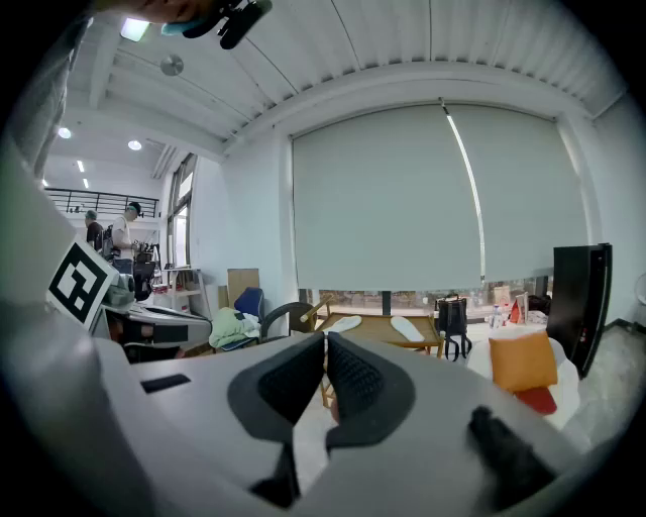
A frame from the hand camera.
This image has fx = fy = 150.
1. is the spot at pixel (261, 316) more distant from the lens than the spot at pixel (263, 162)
no
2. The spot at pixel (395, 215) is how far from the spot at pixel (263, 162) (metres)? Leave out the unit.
1.57
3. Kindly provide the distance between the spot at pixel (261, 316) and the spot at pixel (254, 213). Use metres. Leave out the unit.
1.11
